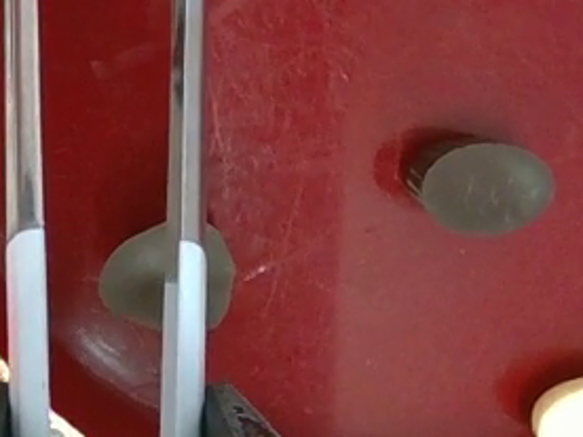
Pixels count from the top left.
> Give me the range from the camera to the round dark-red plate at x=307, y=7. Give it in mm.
247 mm.
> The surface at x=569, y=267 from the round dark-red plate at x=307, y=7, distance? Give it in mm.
108 mm.
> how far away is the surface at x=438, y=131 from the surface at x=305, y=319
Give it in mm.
63 mm.
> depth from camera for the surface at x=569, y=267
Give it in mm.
283 mm.
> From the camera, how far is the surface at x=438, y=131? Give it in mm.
263 mm.
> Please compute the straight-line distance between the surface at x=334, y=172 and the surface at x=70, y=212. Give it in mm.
73 mm.
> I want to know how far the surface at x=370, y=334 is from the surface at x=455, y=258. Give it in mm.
32 mm.
